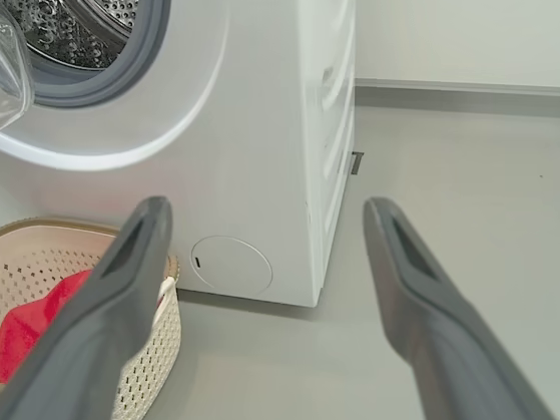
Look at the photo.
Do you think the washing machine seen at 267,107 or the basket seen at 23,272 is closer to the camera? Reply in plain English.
The washing machine is nearer.
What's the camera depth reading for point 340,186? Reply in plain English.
Point 340,186 sits about 69.8 centimeters away.
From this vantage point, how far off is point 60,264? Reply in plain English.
That's 55.2 centimeters.
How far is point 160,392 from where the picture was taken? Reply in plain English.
Around 50.1 centimeters.
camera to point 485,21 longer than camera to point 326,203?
Yes.
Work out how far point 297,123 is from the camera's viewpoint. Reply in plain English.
Point 297,123 sits about 42.4 centimeters away.
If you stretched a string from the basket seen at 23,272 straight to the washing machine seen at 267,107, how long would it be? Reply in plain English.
Around 36.2 centimeters.
